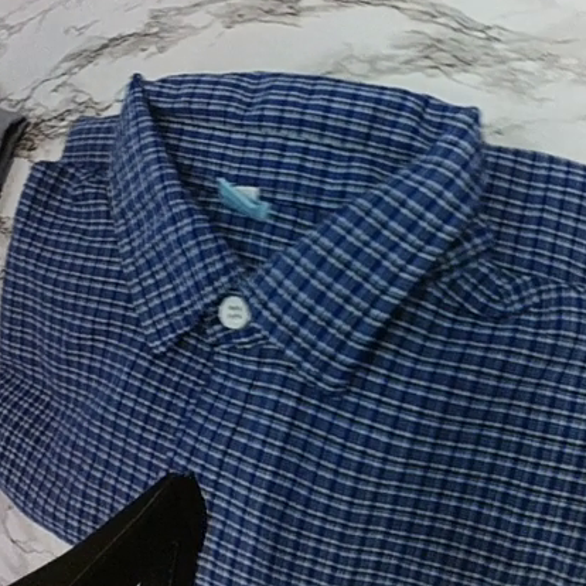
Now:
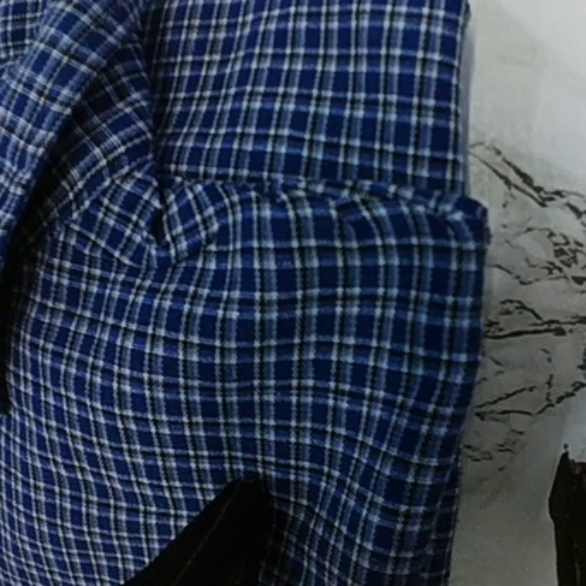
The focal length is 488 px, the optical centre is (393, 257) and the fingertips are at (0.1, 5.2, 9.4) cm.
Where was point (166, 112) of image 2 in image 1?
[493, 229]
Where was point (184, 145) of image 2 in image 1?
[505, 251]
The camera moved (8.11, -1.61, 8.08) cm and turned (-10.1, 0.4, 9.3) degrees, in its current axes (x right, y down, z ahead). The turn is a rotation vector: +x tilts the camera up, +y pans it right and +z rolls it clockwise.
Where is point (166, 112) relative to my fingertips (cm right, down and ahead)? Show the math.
In image 1: (493, 229)
Lens distortion: too large to triangulate
Depth by eye ~ 10.4 cm
Right of the camera ~ -5.4 cm
Down from the camera ~ -3.5 cm
From the fingertips = (right, down, depth) - fingertips = (-5.4, -3.5, 10.4) - (0.1, 5.2, 9.4) = (-5.5, -8.7, 1.0) cm
Between the fingers? no
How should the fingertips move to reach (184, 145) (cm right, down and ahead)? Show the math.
In image 1: (505, 251)
Lens distortion: noticeable, but triangulation still works here
With the camera's turn undone = (505, 251) rotated by (10.1, -0.4, -9.3) degrees = (494, 146)
Shift in x = 494 - 184 = 310 px
Pixels from centre = 494 - 393 = 101 px
Depth = (focal length * move right - pixels from centre * move ahead) / shift = (488 * 8.11 - 101 * 8.08) / 310 = (3957.68 - 816.08) / 310 = 3141.6 / 310 = 10.1 cm
Right of the camera ~ -4.7 cm
Down from the camera ~ -2.5 cm
From the fingertips = (right, down, depth) - fingertips = (-4.7, -2.5, 10.1) - (0.1, 5.2, 9.4) = (-4.8, -7.7, 0.7) cm
Between the fingers? no
